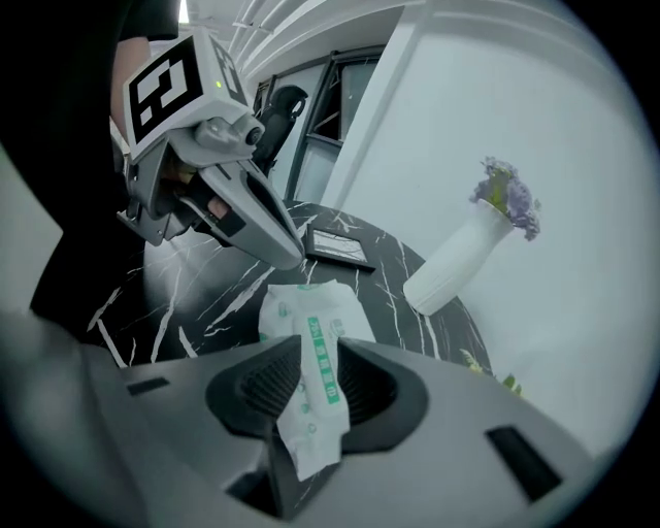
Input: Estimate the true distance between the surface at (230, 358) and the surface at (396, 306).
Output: 29.0 centimetres
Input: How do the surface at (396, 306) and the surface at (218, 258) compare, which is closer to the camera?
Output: the surface at (218, 258)
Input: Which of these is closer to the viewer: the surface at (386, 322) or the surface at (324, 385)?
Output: the surface at (324, 385)
